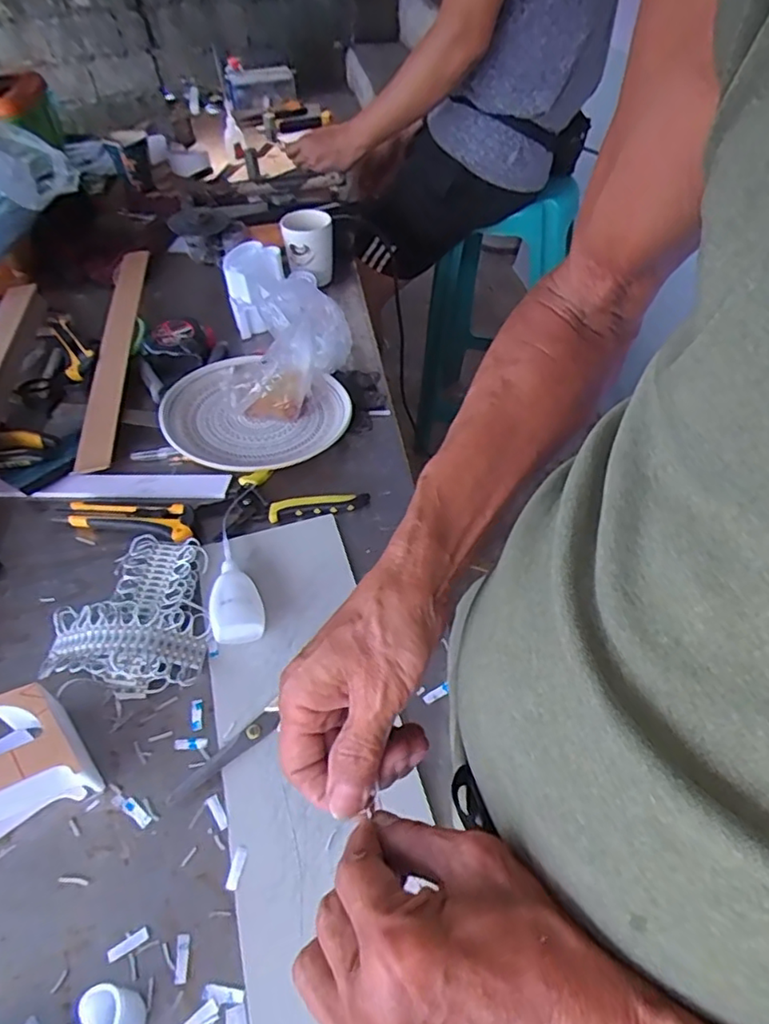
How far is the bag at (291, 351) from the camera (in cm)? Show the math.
Edges: (306, 273), (254, 419)
True span ≈ 18.4 cm
Span in pixels = √((306 - 254)² + (419 - 273)²) = 155 px
Focal length ≈ 600 px
Distance from the camera = focal length · true span / span in pixels = 600 · 18.4 / 155 = 71.2 cm
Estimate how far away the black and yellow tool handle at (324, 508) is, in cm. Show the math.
Edges: (267, 514), (369, 496)
True span ≈ 10.6 cm
Span in pixels = √((369 - 267)² + (514 - 496)²) = 104 px
Distance from the camera = focal length · true span / span in pixels = 600 · 10.6 / 104 = 61.2 cm
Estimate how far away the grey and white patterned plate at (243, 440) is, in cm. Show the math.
Edges: (158, 423), (351, 403)
True span ≈ 22.1 cm
Span in pixels = √((351 - 158)² + (423 - 403)²) = 194 px
Distance from the camera = focal length · true span / span in pixels = 600 · 22.1 / 194 = 68.4 cm
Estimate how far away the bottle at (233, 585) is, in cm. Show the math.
Edges: (235, 499), (257, 640)
True span ≈ 13.4 cm
Span in pixels = √((257 - 235)² + (640 - 499)²) = 143 px
Distance from the camera = focal length · true span / span in pixels = 600 · 13.4 / 143 = 56.2 cm
